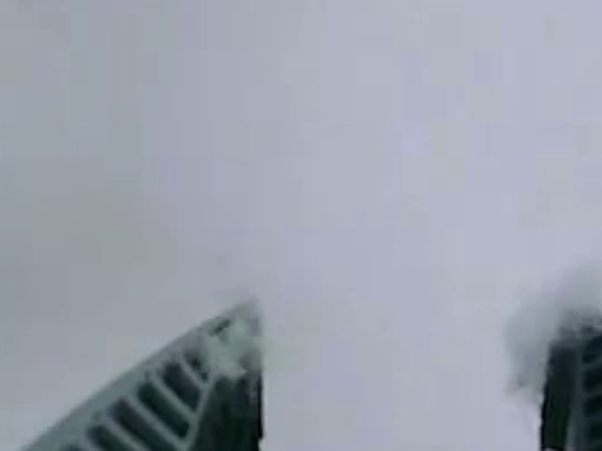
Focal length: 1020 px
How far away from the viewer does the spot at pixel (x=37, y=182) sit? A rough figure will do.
223 millimetres
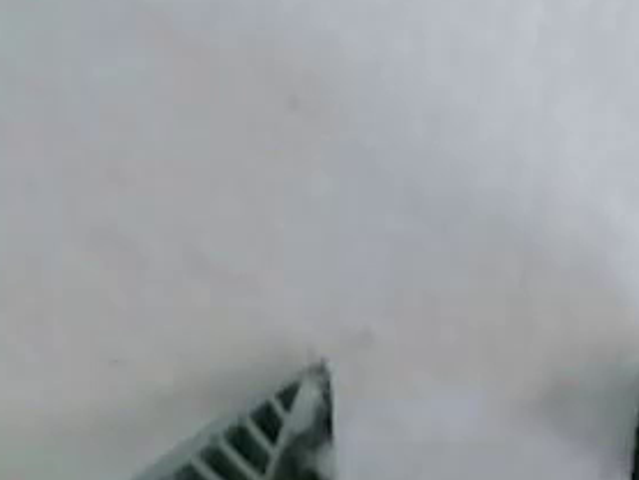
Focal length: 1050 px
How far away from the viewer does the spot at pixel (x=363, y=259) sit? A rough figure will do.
135 millimetres
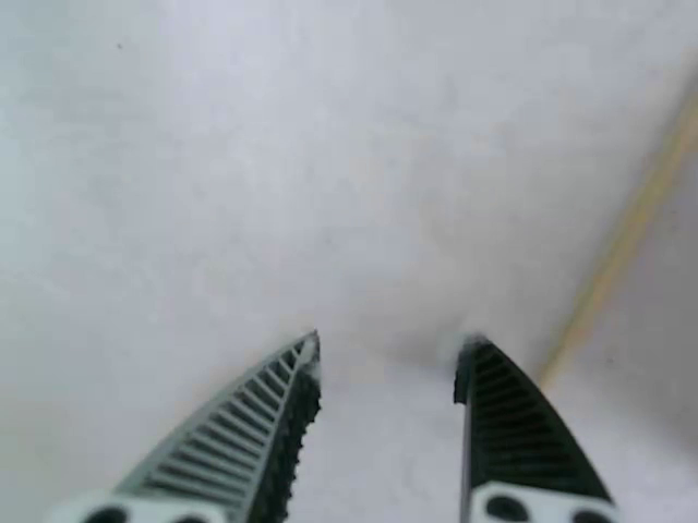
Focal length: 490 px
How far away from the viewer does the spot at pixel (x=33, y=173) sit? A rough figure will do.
128 millimetres
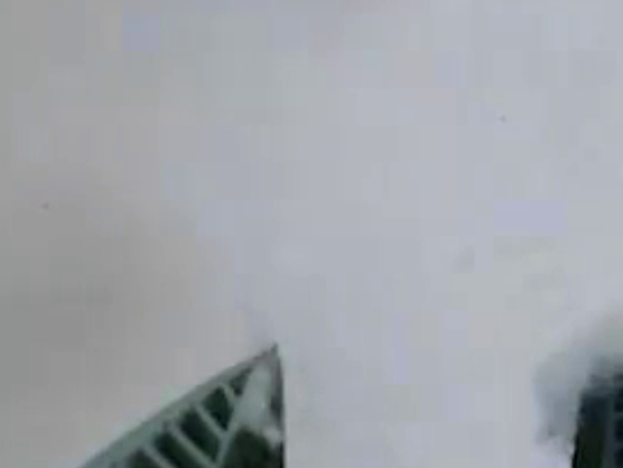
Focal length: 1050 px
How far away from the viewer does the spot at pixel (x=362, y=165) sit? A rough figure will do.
187 millimetres
